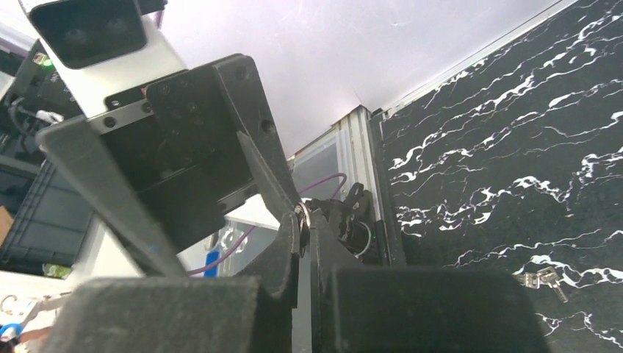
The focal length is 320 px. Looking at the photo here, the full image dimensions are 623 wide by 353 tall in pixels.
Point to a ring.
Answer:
(301, 215)

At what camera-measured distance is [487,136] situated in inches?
19.78

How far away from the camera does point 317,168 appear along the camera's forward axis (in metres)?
0.79

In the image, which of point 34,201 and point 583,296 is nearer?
point 583,296

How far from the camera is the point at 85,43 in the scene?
0.15 metres

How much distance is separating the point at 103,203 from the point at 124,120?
0.147 feet

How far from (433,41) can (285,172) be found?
56.2 centimetres

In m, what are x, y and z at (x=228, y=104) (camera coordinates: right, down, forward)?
(-0.047, -0.043, 0.180)

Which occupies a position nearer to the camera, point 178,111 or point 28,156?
point 178,111

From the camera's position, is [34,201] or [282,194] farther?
[34,201]

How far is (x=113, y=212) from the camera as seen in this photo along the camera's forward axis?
14.9cm

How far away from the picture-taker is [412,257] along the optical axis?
519 millimetres

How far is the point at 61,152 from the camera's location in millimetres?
142

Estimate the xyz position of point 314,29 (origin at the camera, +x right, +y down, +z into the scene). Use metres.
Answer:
(0.005, -0.275, 0.580)

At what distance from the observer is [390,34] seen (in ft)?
1.95

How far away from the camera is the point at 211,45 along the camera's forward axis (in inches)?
23.67

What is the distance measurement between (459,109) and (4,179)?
309.6cm

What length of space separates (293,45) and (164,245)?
0.54m
